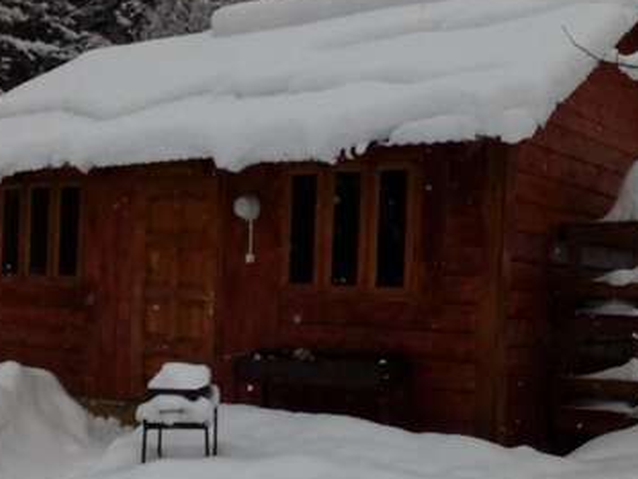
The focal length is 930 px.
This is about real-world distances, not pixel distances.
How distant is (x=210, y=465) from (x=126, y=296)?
13.2 feet

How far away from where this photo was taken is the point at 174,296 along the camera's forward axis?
9050 mm

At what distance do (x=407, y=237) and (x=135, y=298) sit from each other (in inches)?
121

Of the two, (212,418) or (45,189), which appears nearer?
(212,418)

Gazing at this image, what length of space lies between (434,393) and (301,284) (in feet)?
5.19

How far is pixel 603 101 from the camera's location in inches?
363

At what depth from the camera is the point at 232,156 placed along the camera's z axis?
7884 millimetres

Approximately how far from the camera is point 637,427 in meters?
7.39

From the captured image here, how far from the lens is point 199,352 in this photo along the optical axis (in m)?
8.86

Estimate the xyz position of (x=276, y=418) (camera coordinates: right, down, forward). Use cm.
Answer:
(-34, 145, 745)

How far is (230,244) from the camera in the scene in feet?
28.7

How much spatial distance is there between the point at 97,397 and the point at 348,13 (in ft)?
17.0

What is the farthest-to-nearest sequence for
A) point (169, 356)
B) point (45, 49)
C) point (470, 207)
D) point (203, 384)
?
point (45, 49), point (169, 356), point (470, 207), point (203, 384)

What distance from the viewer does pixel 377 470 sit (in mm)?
5619

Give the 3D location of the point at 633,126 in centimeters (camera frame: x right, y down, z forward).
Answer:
(333, -119, 995)

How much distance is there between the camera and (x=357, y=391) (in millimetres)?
7832

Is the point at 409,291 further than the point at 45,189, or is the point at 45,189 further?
the point at 45,189

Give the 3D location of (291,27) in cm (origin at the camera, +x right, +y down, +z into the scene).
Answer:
(-33, -251, 1125)

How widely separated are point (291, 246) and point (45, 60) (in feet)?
51.1

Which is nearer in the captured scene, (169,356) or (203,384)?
(203,384)

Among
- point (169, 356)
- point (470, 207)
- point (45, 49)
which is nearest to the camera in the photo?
point (470, 207)

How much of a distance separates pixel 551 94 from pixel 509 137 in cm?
62

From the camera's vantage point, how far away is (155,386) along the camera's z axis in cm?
608
